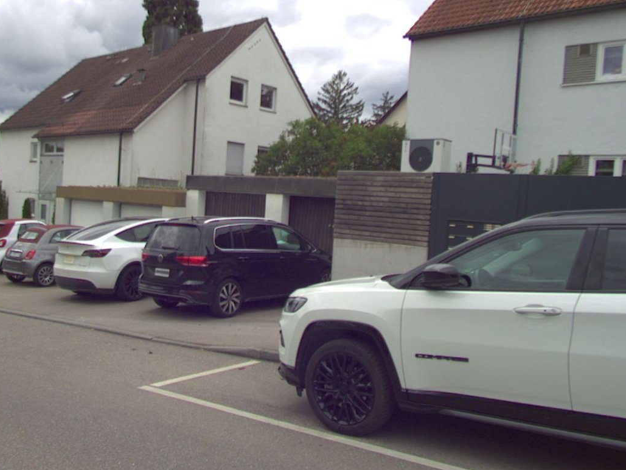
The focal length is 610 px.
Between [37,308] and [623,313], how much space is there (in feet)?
32.4

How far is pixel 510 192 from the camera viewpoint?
882 centimetres

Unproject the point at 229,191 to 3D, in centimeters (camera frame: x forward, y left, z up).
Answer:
(1585, 221, 112)

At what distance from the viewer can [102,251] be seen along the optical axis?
36.9 feet

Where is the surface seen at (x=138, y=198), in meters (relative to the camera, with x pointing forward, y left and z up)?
(17.37, 5.15, 1.05)

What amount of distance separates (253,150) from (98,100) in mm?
7652

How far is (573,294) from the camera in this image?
3845 millimetres

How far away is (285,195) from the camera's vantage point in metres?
14.6

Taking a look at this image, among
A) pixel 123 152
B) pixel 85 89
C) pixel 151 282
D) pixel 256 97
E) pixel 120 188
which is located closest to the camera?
pixel 151 282

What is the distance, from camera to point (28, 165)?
28.7m

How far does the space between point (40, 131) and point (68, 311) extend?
20.6m

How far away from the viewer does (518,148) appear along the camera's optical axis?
17391mm

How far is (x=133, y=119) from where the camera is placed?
22585mm

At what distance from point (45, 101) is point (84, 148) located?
8.86 meters

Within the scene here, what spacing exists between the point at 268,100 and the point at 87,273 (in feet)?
65.1

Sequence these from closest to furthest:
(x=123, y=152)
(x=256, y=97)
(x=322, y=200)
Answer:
(x=322, y=200) → (x=123, y=152) → (x=256, y=97)

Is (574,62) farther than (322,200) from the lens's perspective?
Yes

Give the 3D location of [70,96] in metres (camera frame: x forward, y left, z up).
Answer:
(28.63, 12.06, 6.70)

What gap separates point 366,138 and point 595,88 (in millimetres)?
6354

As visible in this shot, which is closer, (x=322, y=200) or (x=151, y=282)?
(x=151, y=282)

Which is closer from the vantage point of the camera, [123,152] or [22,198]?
[123,152]

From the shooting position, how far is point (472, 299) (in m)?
4.12

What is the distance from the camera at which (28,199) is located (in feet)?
87.3
